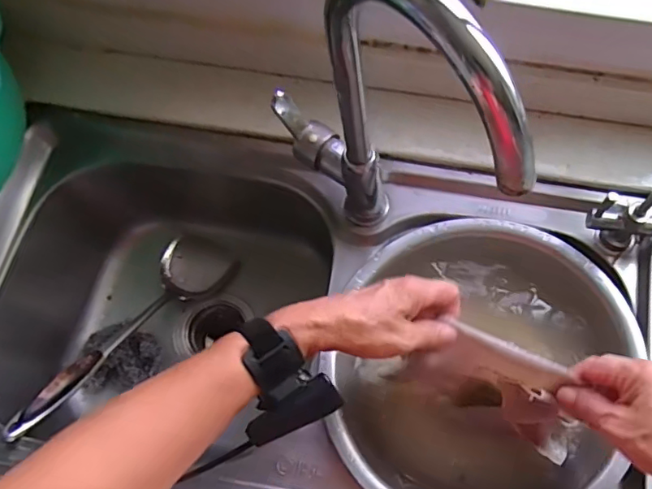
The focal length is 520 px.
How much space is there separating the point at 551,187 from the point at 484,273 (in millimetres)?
125

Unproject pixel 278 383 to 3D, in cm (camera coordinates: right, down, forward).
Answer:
(-3.1, 10.0, 37.5)

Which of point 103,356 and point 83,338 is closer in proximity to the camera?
point 103,356

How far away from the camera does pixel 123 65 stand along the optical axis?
68.2cm

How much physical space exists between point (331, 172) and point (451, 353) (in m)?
0.221

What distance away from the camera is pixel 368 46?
0.585 meters

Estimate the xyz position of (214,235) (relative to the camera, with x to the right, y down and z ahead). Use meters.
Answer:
(-0.148, -0.009, 0.775)

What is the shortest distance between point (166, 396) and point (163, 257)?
18.17 inches

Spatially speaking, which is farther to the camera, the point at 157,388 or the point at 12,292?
the point at 12,292

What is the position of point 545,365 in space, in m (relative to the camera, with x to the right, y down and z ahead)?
(0.177, 0.098, 0.390)

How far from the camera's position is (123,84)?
27.05 inches

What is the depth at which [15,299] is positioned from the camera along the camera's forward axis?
0.649 metres

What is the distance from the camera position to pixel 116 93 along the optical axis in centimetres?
69.2

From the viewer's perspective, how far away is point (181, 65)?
68.1cm

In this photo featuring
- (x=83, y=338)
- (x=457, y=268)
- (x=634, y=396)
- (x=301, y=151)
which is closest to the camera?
(x=634, y=396)

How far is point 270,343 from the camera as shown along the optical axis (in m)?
0.356

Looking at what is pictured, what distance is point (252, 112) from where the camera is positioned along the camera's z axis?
0.631 metres

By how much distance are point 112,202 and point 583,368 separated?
59.7 centimetres

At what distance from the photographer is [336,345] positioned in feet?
1.236

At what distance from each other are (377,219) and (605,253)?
0.258m

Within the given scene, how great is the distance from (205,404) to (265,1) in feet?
1.446

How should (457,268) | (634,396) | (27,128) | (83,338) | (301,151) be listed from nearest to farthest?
(634,396)
(301,151)
(457,268)
(27,128)
(83,338)

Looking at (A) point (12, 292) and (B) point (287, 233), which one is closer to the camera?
(A) point (12, 292)
